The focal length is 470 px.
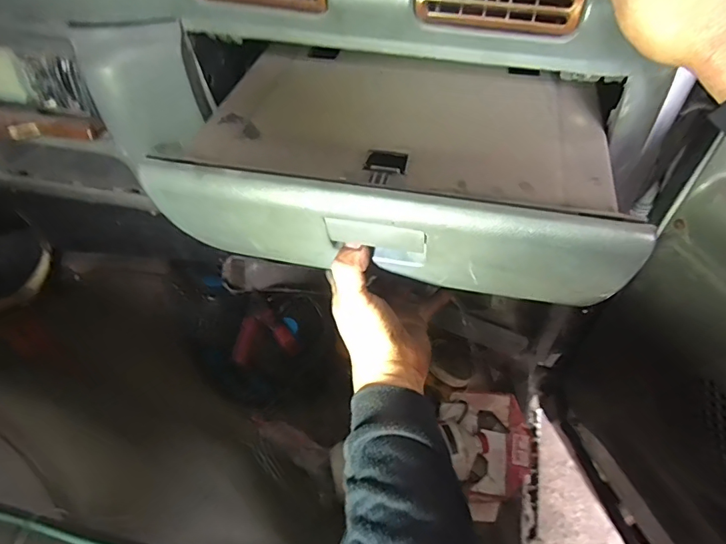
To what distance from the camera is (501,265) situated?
327 mm

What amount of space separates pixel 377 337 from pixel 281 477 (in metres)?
0.31

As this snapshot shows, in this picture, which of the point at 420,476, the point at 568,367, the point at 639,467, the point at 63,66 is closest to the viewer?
the point at 420,476

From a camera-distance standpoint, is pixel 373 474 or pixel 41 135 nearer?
pixel 373 474

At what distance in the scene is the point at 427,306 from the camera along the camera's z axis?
0.46 metres

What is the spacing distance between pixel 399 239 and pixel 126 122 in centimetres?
26.8

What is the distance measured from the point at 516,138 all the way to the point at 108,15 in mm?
322

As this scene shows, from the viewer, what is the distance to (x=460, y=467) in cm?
62.6

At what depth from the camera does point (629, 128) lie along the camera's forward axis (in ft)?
1.13

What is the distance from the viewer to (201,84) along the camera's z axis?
0.43 m

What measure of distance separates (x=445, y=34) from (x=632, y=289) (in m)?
0.39

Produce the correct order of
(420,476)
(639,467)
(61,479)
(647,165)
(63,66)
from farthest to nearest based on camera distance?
(639,467)
(647,165)
(61,479)
(63,66)
(420,476)

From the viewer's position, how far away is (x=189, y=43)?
0.41m

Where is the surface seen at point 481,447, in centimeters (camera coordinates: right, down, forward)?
(17.0, 25.2, 66.0)

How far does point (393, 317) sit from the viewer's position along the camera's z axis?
374mm

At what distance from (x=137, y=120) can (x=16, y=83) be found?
0.10 meters

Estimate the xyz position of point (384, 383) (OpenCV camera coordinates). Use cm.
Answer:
(1.7, 8.4, 35.0)

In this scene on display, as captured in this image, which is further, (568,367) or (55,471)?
(568,367)

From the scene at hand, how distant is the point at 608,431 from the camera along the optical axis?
65.2cm

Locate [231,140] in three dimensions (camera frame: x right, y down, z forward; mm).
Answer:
(-101, -101, 376)

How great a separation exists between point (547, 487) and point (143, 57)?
56.17 inches

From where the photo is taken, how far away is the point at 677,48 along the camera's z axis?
0.27 m
